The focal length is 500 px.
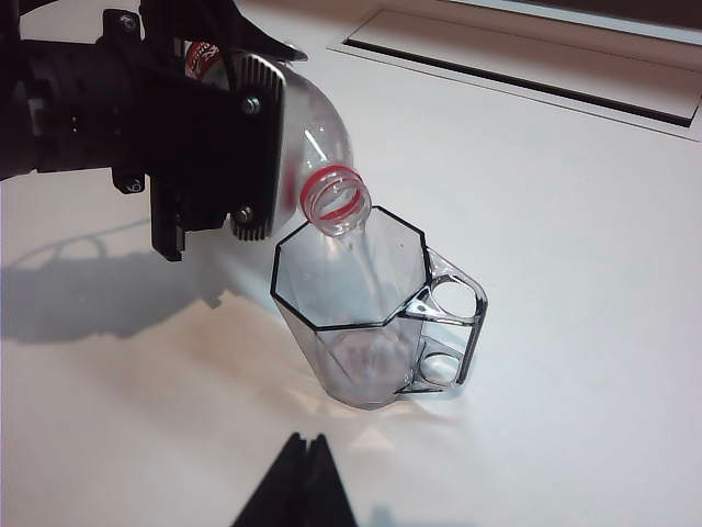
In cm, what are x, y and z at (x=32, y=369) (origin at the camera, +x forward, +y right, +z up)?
(34.4, -22.3, -7.4)

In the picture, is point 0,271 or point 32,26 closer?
point 0,271

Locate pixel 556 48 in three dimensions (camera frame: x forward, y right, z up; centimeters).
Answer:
(53.9, 21.4, 22.9)

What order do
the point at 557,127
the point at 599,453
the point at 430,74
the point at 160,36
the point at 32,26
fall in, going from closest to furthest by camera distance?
the point at 160,36, the point at 599,453, the point at 557,127, the point at 430,74, the point at 32,26

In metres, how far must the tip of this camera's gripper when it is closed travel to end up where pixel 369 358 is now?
0.157

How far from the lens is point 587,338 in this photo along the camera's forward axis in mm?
318

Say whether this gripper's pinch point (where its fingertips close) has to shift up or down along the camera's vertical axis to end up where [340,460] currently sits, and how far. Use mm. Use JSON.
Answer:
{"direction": "down", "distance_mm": 76}

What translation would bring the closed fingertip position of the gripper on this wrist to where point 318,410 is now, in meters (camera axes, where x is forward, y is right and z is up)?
(0.209, -0.015, -0.053)

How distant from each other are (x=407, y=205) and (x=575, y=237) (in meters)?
0.130

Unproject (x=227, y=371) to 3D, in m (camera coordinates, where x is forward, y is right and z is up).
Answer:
(0.327, -0.085, -0.072)

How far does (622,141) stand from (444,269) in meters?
0.290

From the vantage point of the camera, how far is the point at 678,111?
455 millimetres

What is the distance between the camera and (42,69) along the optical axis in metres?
0.204

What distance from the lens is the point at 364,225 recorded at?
27.1 centimetres

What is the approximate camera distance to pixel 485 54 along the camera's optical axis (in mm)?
547

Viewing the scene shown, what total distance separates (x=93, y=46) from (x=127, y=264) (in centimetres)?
21.2

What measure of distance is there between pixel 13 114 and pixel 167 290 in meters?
0.195

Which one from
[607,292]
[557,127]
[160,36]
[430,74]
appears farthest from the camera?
[430,74]

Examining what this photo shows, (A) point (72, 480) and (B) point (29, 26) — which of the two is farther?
(B) point (29, 26)

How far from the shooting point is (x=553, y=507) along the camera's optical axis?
0.849ft

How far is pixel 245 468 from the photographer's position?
28.7 cm

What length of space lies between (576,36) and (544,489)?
1.599 feet

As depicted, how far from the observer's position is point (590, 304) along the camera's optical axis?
0.334 m

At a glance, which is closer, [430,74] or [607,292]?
[607,292]

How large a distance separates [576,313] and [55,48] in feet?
1.055

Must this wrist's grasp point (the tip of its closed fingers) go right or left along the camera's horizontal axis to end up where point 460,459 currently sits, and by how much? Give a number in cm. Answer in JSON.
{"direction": "right", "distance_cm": 6.6}

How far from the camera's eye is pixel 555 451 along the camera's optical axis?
10.88 inches
